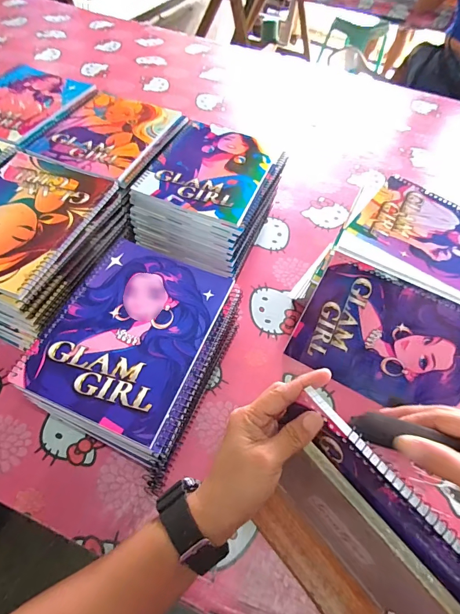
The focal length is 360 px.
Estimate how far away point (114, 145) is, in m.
0.53
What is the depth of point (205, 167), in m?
0.49
